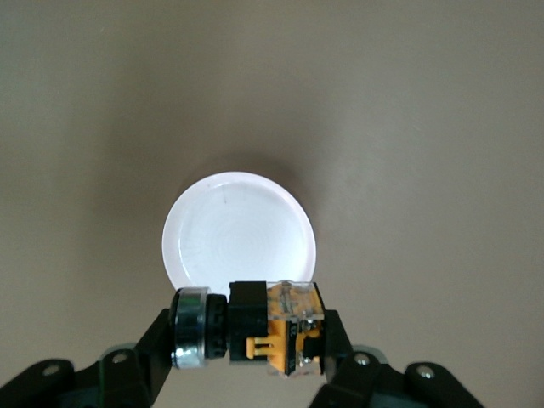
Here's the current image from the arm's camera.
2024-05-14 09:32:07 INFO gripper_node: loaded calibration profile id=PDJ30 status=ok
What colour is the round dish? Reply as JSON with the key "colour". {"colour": "white"}
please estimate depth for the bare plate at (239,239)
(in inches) 15.7
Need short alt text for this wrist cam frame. Gripper holding an electrical part over a round dish
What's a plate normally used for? It's normally used for serving or holding food.
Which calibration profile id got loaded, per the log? The loaded calibration profile id is PDJ30.
